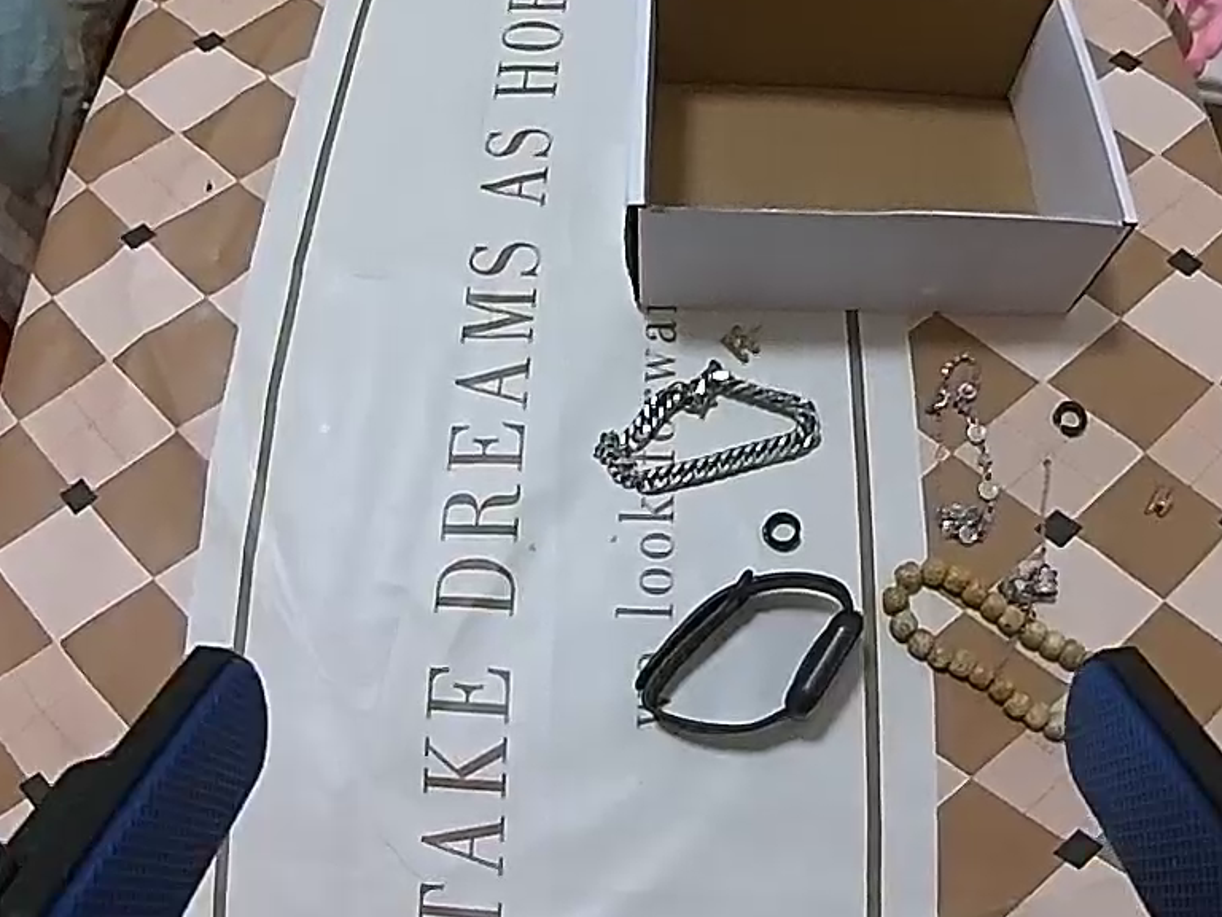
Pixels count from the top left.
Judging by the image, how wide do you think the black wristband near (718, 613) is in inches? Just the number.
2.1
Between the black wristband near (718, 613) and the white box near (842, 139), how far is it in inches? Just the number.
8.4
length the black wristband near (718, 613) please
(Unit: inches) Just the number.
2.9
